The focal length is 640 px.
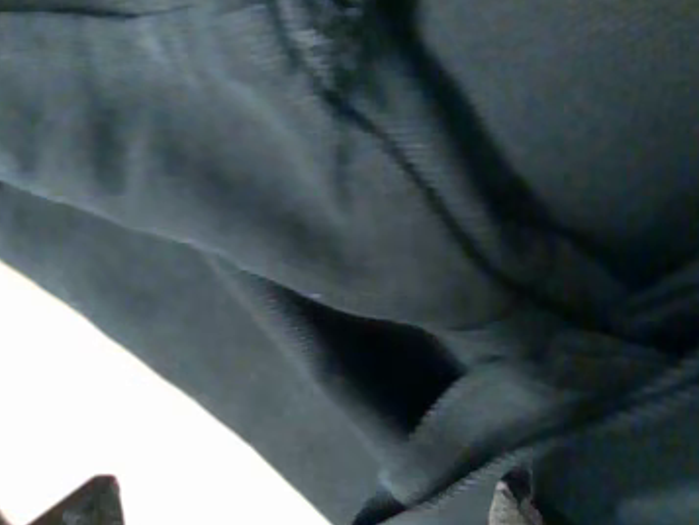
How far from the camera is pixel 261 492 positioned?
167 millimetres

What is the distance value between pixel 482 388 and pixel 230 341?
6.3cm

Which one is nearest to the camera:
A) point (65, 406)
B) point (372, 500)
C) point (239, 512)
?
point (372, 500)

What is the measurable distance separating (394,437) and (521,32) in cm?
7.1

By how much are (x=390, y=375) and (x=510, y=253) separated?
0.134ft

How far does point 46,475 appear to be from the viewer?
8.48 inches

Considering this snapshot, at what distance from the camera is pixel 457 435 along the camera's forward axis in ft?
0.340

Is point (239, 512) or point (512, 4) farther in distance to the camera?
point (239, 512)

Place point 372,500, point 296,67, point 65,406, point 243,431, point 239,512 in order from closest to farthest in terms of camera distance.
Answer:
point 296,67
point 372,500
point 243,431
point 239,512
point 65,406

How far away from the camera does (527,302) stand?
90 millimetres

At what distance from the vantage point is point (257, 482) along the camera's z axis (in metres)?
0.166

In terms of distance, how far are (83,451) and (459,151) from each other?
17.1cm

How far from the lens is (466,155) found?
8.9cm

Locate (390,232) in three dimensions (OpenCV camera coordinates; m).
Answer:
(0.005, -0.004, 0.088)

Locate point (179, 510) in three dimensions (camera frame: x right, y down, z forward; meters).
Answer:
(-0.051, 0.075, 0.184)

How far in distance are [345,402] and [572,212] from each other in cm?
5.4

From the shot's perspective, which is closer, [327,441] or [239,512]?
[327,441]

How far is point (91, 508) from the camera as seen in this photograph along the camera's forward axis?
77 mm

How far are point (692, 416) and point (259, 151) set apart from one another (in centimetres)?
7.0

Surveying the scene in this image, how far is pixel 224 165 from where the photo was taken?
0.335 feet

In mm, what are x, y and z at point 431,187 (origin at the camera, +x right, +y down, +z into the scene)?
(11, -10, 86)

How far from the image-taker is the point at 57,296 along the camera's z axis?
155 millimetres
